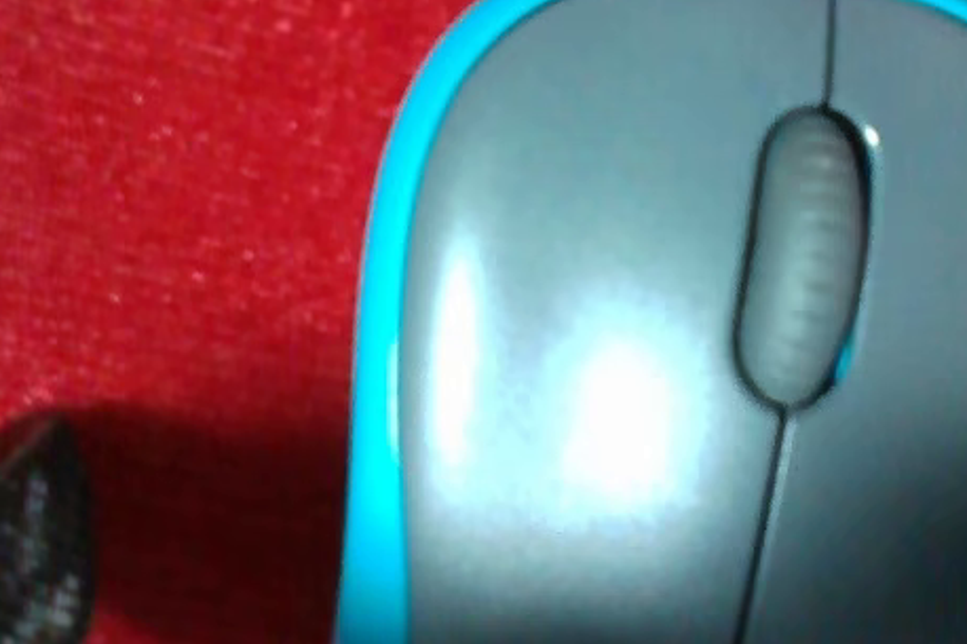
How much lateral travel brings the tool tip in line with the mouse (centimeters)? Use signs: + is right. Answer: 1.1
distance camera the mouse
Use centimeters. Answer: 8.9
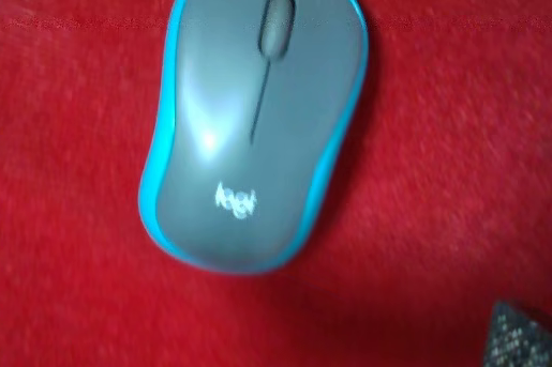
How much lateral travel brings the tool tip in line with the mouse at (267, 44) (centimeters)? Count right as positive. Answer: 1.2
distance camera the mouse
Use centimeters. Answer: 17.9
